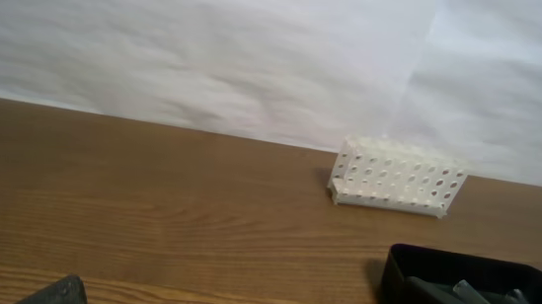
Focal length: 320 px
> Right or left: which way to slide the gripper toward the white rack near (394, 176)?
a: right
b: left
a
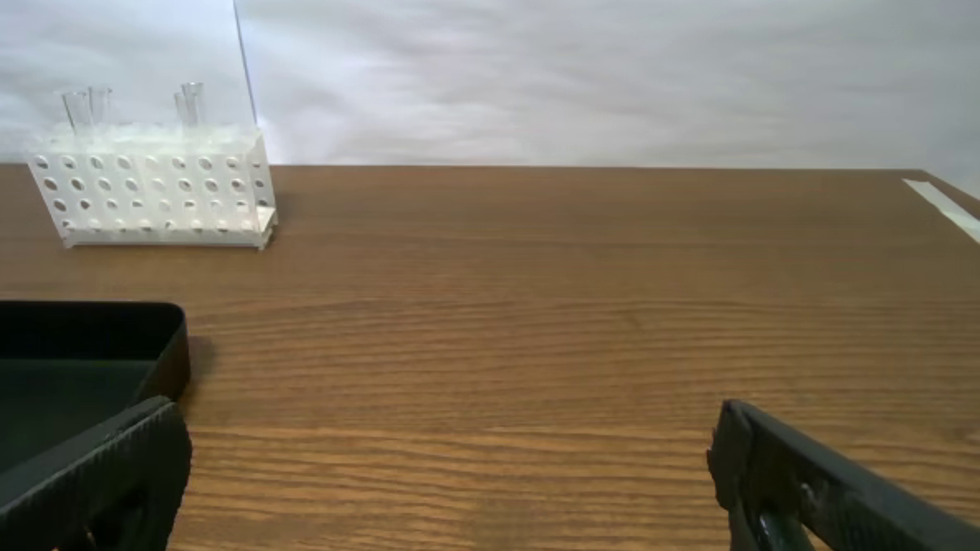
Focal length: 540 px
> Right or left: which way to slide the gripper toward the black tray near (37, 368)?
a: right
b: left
b
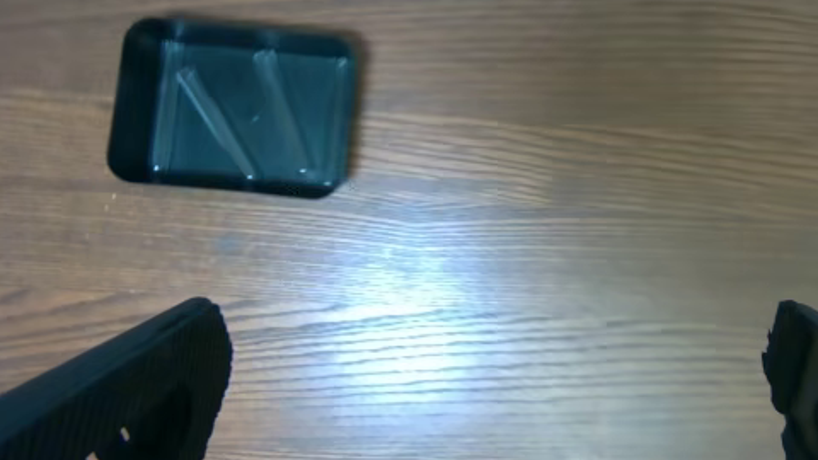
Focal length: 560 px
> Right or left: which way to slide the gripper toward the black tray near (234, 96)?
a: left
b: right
a
